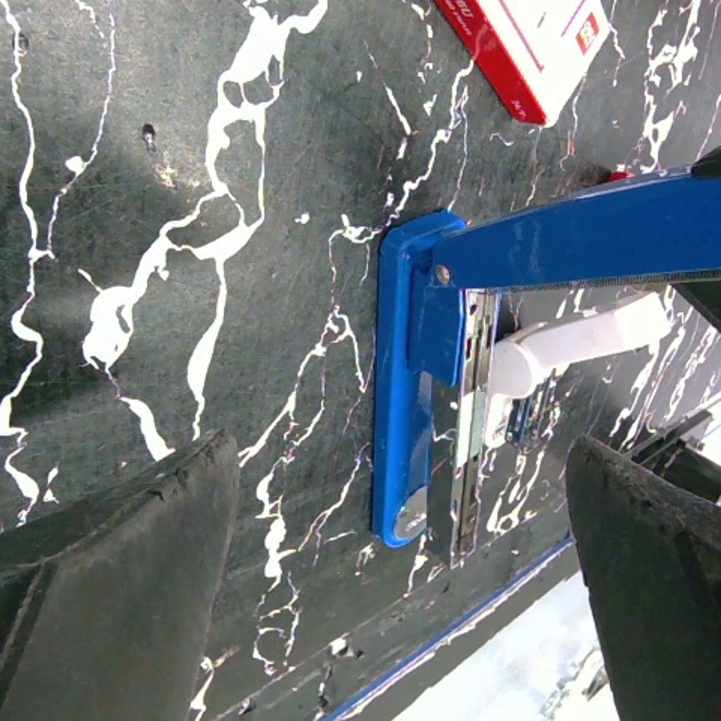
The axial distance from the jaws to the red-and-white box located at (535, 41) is 0.11 meters.
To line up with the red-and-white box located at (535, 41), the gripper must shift right.
